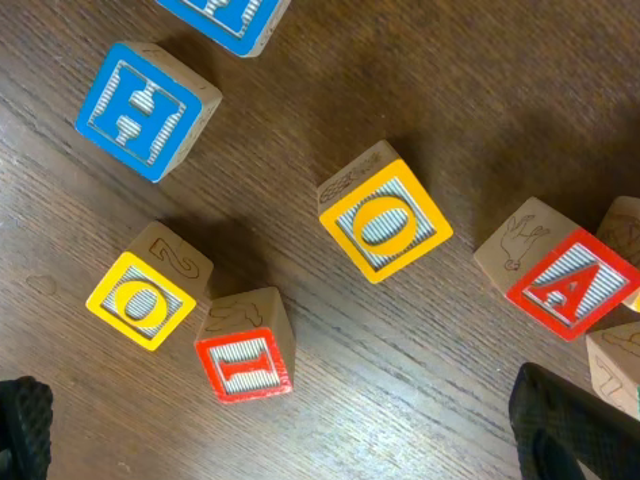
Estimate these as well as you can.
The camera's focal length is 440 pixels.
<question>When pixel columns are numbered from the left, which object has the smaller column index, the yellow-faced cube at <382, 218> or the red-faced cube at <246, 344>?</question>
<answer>The red-faced cube</answer>
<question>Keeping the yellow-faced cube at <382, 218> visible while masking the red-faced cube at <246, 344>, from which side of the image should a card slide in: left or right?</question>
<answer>Left</answer>
